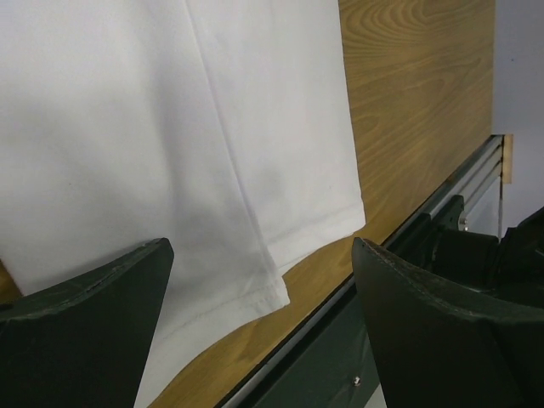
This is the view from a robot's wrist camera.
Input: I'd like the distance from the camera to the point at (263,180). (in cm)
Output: 19.1 cm
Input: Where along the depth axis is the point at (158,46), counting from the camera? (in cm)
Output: 13.7 cm
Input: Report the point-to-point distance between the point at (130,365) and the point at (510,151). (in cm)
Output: 67.6 cm
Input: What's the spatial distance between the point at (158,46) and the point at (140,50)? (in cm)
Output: 0.8 cm
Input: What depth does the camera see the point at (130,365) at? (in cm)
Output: 11.0 cm
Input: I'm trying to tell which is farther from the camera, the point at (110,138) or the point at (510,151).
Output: the point at (510,151)
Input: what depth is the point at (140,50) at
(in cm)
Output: 13.2 cm
